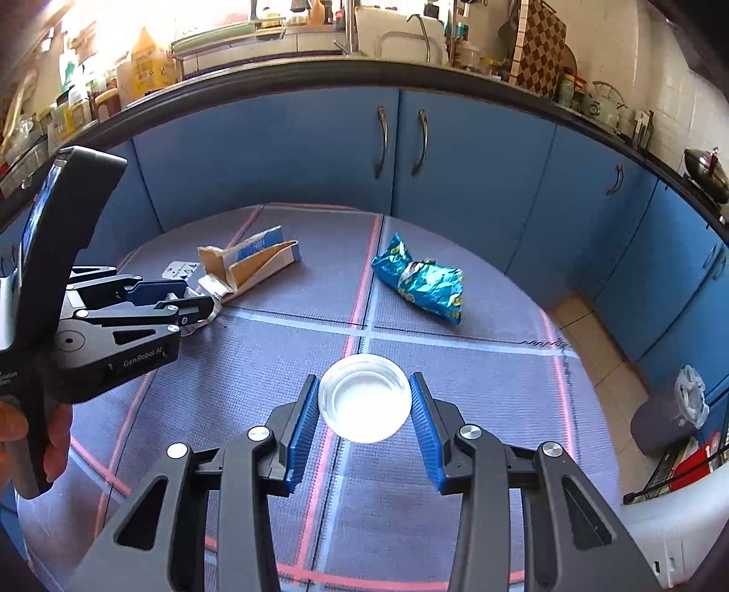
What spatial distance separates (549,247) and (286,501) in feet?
2.845

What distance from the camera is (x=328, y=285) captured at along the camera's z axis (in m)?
0.231

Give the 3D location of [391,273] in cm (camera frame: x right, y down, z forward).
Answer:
(2.1, -2.7, 21.6)

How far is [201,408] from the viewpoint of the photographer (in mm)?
155

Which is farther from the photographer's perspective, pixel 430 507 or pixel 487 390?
pixel 487 390

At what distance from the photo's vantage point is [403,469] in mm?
137

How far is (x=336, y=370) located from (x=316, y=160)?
32.7 centimetres

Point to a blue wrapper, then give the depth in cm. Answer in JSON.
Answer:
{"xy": [421, 284], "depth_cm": 20.3}

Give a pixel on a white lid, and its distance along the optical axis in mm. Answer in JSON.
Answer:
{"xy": [363, 399], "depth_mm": 120}

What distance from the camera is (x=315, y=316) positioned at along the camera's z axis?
0.208 metres

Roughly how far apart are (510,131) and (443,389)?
488 millimetres

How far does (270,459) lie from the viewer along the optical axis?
0.229 feet

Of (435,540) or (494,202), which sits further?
(494,202)

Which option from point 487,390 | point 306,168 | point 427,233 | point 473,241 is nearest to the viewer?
point 487,390

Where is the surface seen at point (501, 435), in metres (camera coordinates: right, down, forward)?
(0.086, 0.079, 0.148)

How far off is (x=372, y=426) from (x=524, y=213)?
0.646 m

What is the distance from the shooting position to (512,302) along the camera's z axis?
221 mm

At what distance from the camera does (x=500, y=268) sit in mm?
687

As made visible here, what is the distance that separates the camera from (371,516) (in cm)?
12.0
